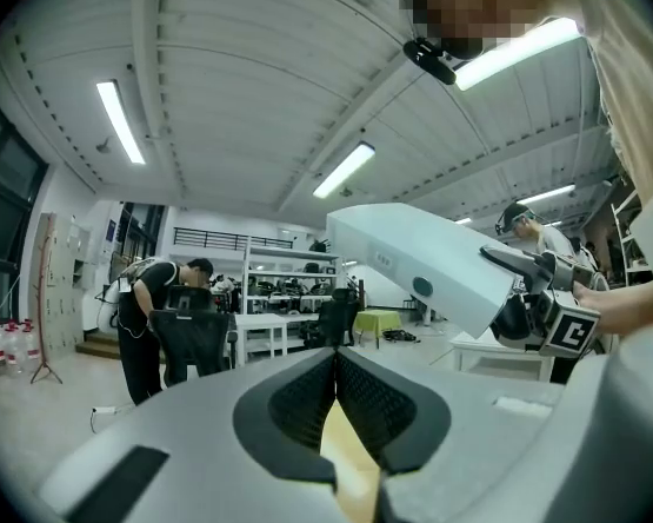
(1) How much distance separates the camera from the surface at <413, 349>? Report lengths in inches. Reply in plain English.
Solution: Relative to the camera, the surface at <413, 349> sits at a depth of 114.0 inches.
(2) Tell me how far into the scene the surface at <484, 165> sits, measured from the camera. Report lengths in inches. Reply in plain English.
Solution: Measured from the camera, the surface at <484, 165> is 73.6 inches away.
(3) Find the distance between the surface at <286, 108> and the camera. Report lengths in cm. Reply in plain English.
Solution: The surface at <286, 108> has a depth from the camera of 154.1 centimeters.
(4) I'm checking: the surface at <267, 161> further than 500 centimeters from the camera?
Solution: Nope
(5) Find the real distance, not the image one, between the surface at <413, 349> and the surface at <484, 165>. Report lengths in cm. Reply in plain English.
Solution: The surface at <413, 349> and the surface at <484, 165> are 329.4 centimeters apart.
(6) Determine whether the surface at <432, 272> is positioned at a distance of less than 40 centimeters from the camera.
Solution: Yep
